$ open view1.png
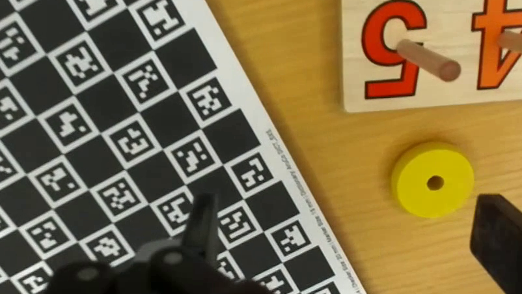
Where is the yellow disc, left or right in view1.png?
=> right
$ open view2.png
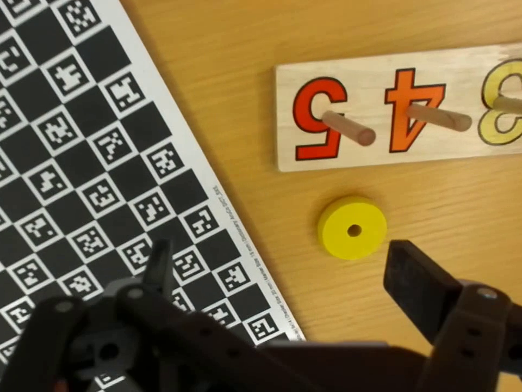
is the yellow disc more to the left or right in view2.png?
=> right
